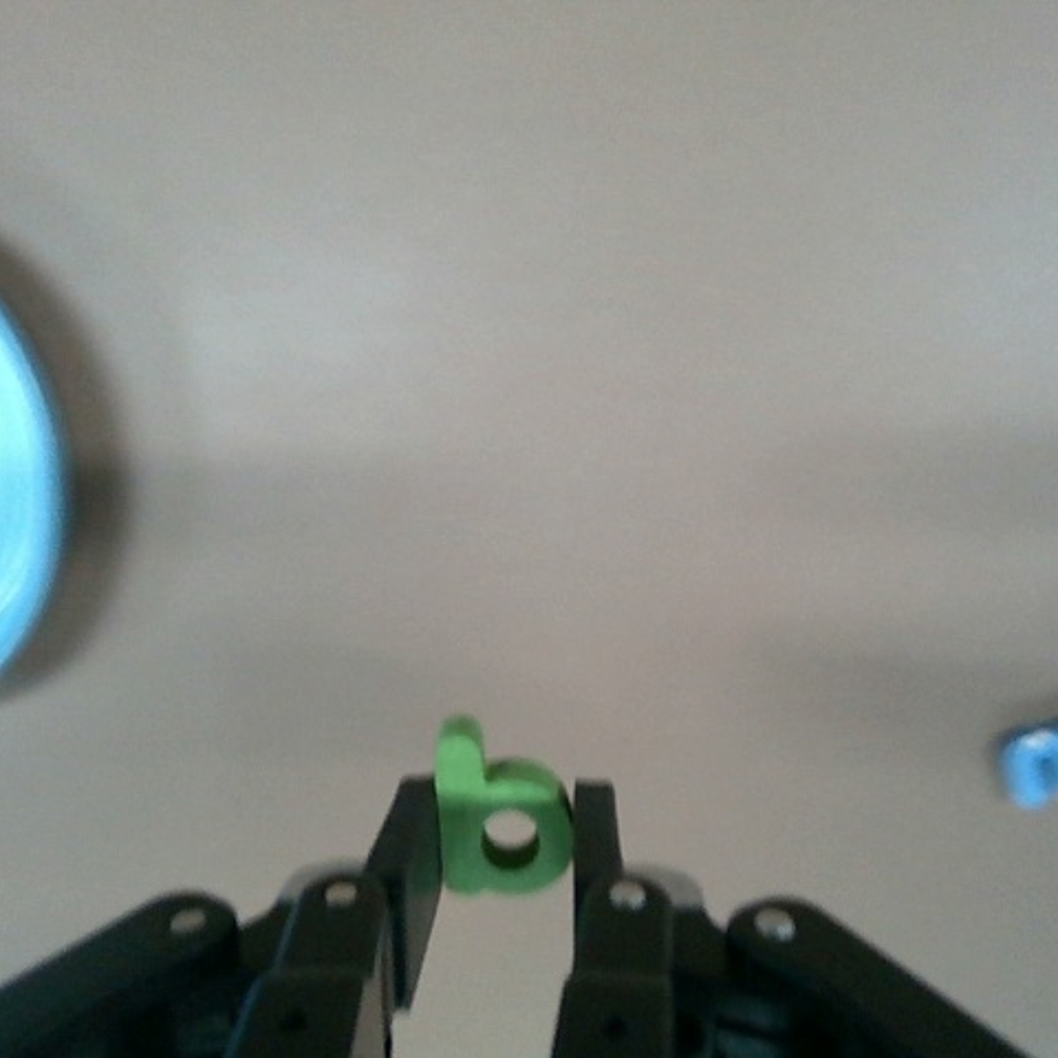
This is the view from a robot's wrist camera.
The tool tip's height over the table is 5.3 in.
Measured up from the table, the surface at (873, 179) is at 0.0 in.
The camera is 11.0 in above the table.
